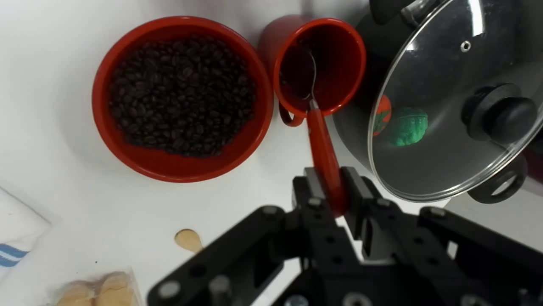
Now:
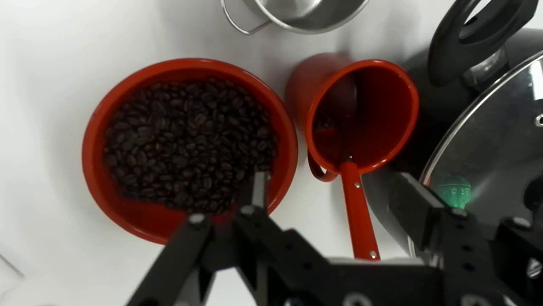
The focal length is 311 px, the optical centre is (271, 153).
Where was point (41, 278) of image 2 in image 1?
[65, 223]
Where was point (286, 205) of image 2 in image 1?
[267, 145]
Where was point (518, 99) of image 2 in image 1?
[446, 30]
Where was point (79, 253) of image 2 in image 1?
[95, 200]
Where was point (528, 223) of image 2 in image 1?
on the gripper
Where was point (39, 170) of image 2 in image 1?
[52, 128]
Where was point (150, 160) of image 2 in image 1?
[149, 111]
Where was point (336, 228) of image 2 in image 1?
hidden
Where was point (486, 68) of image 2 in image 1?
[421, 6]
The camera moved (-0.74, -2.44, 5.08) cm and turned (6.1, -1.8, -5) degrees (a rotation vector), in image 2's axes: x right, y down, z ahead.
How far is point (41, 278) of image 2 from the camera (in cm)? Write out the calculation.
Same point in image 1: (65, 223)
Lens distortion: small
Corrected for the turn = (65, 223) rotated by (-6.1, 1.8, 5) degrees = (67, 239)
Parallax in y = 239 - 278 = -39 px
Pixels from centre = 239 - 153 = 86 px
Depth = (focal length * move down - pixels from centre * move ahead) / parallax = (311 * (-2.44) - 86 * 5.08) / (-39) = (-758.84 - 436.88) / (-39) = -1195.72 / (-39) = 30.7 cm
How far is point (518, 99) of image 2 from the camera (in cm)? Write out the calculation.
Same point in image 1: (446, 30)
Lens distortion: small
Corrected for the turn = (446, 30) rotated by (-6.1, 1.8, 5) degrees = (462, 81)
Parallax in x = 462 - 518 = -56 px
Pixels from centre = 462 - 271 = 191 px
Depth = (focal length * move right - pixels from centre * move ahead) / parallax = (311 * (-0.74) - 191 * 5.08) / (-56) = (-230.14 - 970.28) / (-56) = -1200.42 / (-56) = 21.4 cm
